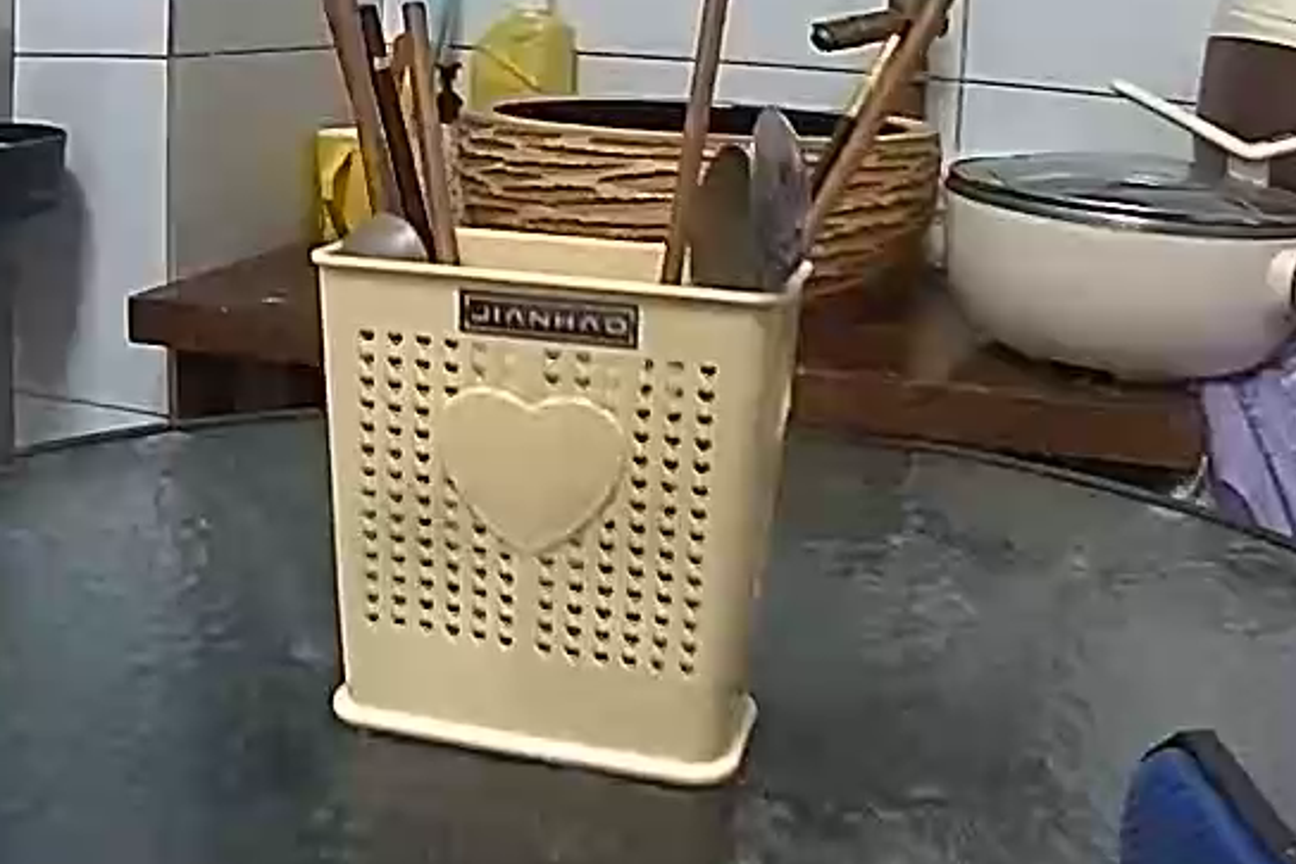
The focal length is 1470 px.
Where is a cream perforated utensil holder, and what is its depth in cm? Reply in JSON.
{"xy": [553, 512], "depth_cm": 43.1}
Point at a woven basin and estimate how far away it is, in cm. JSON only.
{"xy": [570, 174], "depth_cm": 102.9}
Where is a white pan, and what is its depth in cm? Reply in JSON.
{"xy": [1123, 258], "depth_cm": 88.9}
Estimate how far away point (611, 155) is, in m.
1.010
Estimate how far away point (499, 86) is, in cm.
139.8
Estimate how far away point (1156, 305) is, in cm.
89.1
